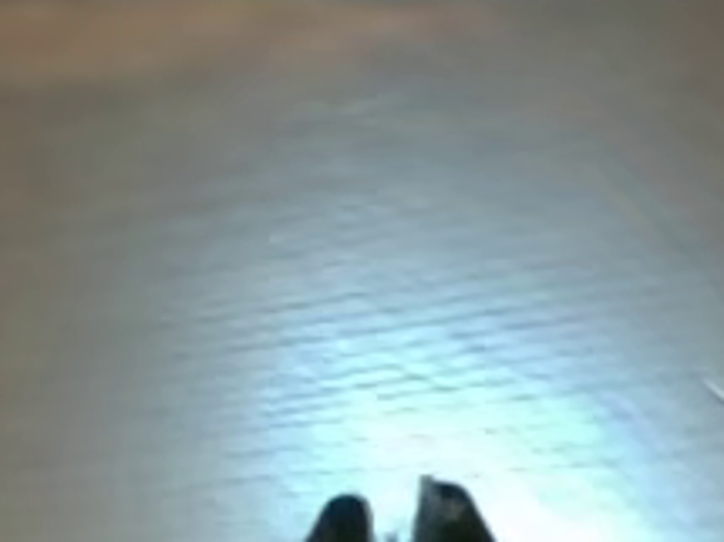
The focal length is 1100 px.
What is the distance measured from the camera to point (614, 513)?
0.224 meters

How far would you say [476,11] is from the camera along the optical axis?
195 millimetres

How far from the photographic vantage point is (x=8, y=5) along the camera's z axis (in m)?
0.208

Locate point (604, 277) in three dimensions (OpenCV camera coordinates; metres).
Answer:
(0.046, 0.001, 0.207)

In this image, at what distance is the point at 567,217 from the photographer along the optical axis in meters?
0.205

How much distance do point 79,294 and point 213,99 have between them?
0.170ft

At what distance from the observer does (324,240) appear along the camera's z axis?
0.702 ft

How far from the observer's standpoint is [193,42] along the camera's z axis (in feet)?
0.673

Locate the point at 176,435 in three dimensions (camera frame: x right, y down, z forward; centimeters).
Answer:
(-3.9, 3.5, 23.4)

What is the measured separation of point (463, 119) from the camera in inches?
7.94

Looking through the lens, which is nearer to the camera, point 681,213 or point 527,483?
point 681,213

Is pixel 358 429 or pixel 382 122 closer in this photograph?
pixel 382 122

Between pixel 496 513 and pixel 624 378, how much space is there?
4.0cm

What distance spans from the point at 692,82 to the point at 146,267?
11.2 centimetres

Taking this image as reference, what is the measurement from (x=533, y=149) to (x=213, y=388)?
0.083 meters

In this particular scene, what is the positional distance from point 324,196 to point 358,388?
0.134 feet

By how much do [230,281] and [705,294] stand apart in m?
0.092

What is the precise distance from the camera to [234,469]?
23.5cm

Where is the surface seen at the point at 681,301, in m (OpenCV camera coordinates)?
(0.060, 0.006, 0.207)

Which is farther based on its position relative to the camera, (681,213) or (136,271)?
(136,271)

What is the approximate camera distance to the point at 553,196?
0.669 feet
